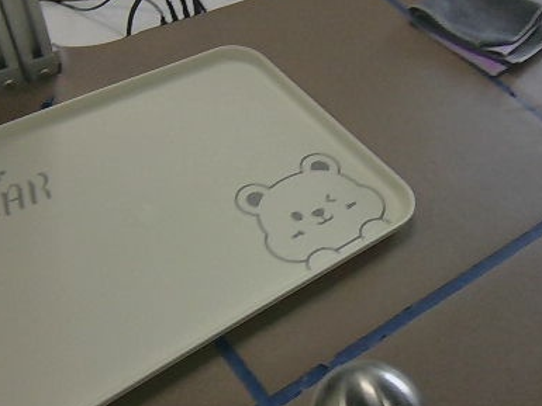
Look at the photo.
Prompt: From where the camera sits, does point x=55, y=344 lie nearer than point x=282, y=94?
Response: Yes.

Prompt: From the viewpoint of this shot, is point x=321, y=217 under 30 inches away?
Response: Yes.

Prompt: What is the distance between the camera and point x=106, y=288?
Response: 19.5 inches.

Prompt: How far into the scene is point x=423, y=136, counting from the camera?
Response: 25.4 inches.

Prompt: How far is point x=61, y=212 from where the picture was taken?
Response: 21.4 inches.

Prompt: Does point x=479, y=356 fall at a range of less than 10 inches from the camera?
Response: No.

